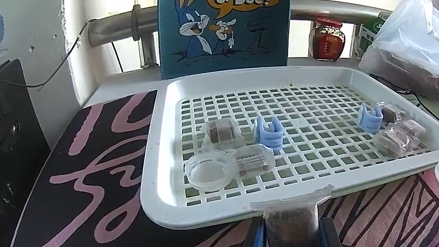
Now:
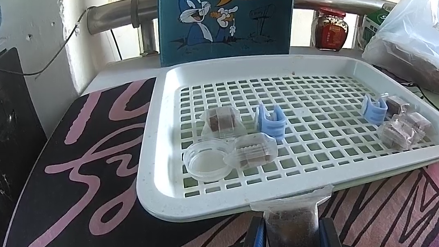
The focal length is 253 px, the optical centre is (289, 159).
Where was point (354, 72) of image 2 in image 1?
[351, 81]
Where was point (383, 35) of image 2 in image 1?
[379, 44]
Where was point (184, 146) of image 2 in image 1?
[185, 157]
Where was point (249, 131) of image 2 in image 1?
[248, 142]
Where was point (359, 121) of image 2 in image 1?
[355, 130]
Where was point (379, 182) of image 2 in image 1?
[375, 189]
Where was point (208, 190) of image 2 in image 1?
[209, 199]
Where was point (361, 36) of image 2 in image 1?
[358, 46]
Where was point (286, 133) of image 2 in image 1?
[284, 144]
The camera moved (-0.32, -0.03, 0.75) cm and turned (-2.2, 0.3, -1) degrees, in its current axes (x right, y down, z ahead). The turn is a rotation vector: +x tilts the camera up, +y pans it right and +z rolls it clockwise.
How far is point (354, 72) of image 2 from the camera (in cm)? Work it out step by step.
Match in image 1: (351, 81)
Lens distortion: too large to triangulate
Depth ≈ 38.7 cm
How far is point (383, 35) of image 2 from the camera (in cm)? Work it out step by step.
Match in image 1: (379, 44)
Lens distortion: too large to triangulate
Depth ≈ 46.4 cm
